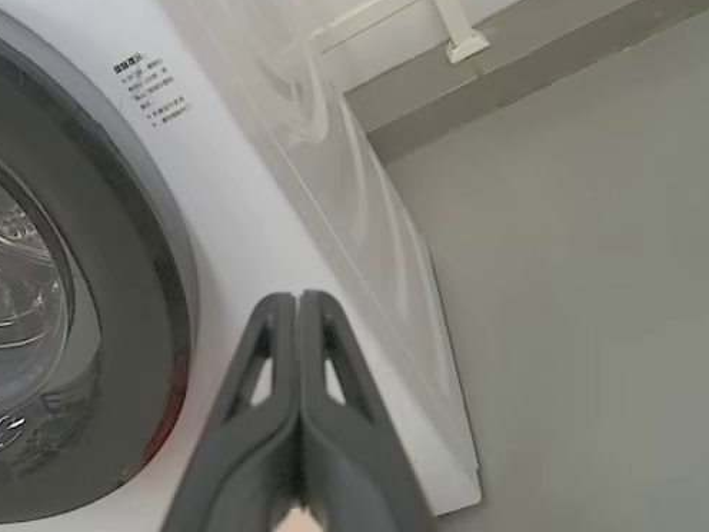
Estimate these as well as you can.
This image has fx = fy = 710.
Question: Estimate the real-world distance between the spot at pixel [50, 230] and the spot at pixel [83, 509]. No need to be exact.
Answer: 32 cm.

Question: depth of the spot at pixel [586, 92]
No need to be exact.
Answer: 121 cm.

Question: distance from camera to the spot at pixel [83, 509]? No need to be exact.
Answer: 64 cm.

